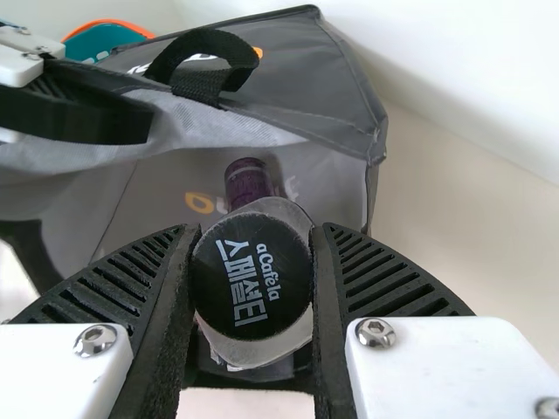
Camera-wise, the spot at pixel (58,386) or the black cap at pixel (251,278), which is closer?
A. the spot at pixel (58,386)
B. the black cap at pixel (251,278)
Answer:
A
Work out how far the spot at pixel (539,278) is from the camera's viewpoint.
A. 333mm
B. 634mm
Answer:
A
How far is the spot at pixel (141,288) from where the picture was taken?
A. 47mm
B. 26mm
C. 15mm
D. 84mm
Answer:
D
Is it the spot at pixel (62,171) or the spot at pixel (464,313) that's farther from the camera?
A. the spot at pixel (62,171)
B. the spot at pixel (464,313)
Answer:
A
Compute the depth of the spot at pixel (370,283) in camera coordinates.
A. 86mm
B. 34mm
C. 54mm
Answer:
A
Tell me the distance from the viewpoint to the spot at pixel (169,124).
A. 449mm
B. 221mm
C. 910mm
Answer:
B
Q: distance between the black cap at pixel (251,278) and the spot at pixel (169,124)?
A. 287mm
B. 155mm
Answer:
B
